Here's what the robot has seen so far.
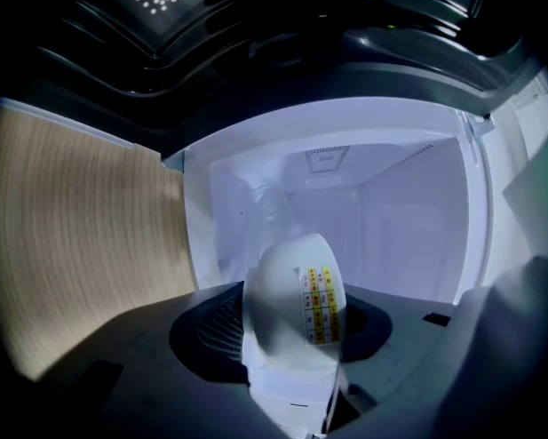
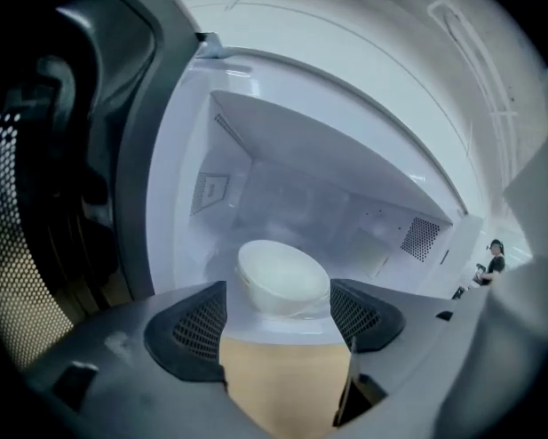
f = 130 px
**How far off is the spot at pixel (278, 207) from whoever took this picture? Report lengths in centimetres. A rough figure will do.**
Around 33 cm.

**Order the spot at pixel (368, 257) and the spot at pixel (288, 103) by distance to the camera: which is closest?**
The spot at pixel (288, 103).

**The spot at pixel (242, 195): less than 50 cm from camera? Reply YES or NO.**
YES.

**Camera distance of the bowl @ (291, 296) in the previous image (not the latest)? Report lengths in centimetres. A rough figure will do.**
Around 7 cm.

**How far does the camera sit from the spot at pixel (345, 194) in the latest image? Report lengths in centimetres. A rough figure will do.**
Around 31 cm.

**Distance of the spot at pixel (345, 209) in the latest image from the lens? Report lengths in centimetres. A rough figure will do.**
Around 32 cm.

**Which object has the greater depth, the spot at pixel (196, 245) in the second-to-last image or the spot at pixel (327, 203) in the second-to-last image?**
The spot at pixel (327, 203) in the second-to-last image.

